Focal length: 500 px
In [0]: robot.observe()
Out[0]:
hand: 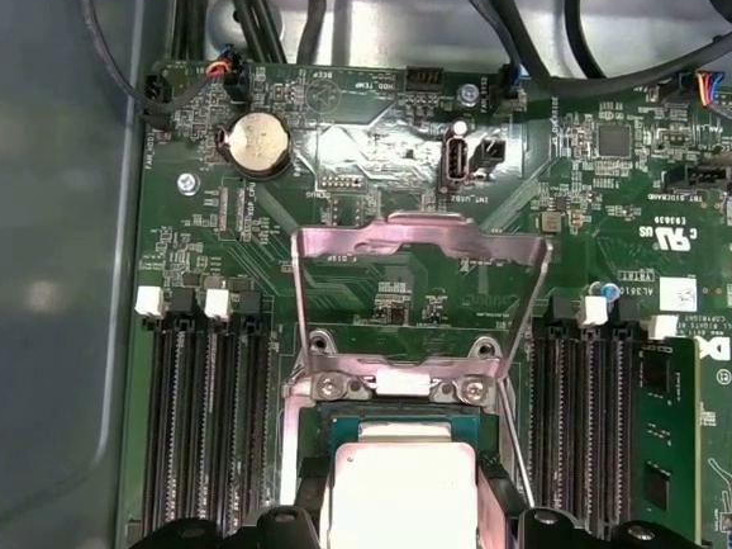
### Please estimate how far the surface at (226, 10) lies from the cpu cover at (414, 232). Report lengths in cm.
approx. 11.4 cm

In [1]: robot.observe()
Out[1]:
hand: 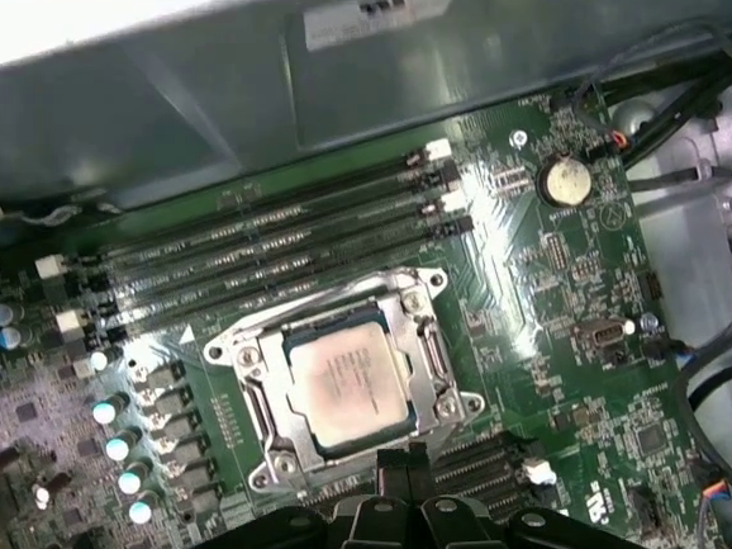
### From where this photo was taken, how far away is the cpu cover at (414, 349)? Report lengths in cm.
approx. 20.4 cm

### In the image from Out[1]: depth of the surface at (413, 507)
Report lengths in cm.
approx. 11.7 cm

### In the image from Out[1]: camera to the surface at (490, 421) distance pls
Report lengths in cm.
approx. 21.6 cm

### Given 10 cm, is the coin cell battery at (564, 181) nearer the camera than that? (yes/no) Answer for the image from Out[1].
no

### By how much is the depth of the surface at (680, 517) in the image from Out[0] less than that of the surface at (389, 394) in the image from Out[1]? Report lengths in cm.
6.5 cm

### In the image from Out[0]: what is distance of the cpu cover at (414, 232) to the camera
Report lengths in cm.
approx. 16.6 cm

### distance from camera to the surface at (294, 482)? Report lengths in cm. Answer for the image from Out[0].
approx. 15.9 cm

